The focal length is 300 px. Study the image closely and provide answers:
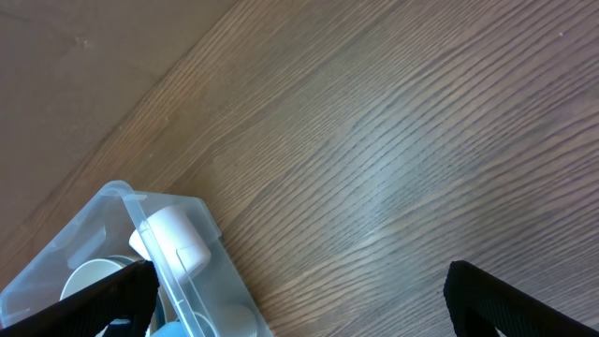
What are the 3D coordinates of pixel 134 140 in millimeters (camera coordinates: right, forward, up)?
(-278, 516, 45)

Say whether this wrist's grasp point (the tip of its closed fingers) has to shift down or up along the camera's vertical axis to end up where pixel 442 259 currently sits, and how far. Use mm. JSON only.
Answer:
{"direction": "down", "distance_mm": 64}

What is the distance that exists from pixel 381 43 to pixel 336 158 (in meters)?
0.147

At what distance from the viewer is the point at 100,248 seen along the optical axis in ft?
1.336

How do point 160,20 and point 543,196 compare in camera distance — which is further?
point 160,20

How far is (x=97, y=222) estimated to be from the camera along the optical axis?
0.370 meters

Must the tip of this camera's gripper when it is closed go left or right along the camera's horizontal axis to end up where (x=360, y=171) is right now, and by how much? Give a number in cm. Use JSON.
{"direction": "right", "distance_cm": 7.6}

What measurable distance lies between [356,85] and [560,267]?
0.276 metres

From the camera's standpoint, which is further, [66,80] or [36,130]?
[36,130]

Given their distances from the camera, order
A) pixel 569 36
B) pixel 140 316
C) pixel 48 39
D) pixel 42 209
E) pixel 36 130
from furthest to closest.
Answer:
pixel 42 209 > pixel 36 130 > pixel 48 39 > pixel 569 36 > pixel 140 316

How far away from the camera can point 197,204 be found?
0.438 m

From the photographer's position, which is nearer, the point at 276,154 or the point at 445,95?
the point at 445,95

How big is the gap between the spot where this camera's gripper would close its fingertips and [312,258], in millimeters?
296

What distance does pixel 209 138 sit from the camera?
0.454m

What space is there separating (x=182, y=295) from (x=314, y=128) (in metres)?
0.238

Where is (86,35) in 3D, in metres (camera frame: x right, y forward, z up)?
(-0.267, 0.382, 0.168)

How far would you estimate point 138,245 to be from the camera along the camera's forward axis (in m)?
0.382

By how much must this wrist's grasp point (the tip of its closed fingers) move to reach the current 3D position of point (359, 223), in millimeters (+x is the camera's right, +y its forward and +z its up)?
(75, 264, -31)

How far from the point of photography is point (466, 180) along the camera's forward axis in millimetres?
318

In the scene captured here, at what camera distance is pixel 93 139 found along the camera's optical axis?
1.754 ft

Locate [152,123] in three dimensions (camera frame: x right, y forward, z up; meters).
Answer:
(-0.240, 0.502, 0.073)

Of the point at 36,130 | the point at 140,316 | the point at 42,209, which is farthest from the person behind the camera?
the point at 42,209

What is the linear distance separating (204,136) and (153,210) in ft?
0.475

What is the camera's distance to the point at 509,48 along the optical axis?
0.310m

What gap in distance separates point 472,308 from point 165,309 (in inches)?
14.91

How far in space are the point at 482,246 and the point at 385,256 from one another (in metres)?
0.099

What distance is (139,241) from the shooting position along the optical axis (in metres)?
0.380
